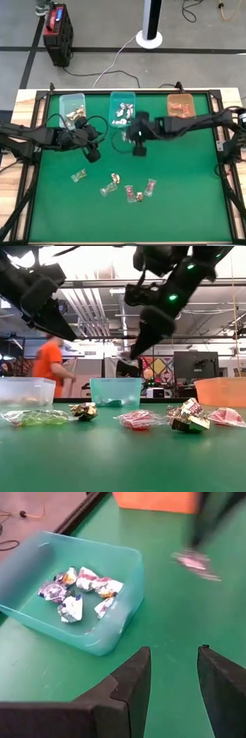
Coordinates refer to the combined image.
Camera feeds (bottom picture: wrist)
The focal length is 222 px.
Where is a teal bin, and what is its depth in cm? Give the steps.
Position in the image: (22, 574)
Edge pixels: (8, 557), (135, 611)
Span in the image = √((135 − 8)² + (611 − 557)²) = 138 px
Physical span ≈ 18.9 cm
Depth = focal length × physical span ÷ span in the image = 222 × 18.9 ÷ 138 = 30.4 cm
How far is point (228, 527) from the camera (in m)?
0.36
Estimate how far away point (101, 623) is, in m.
0.22
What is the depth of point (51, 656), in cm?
27.7
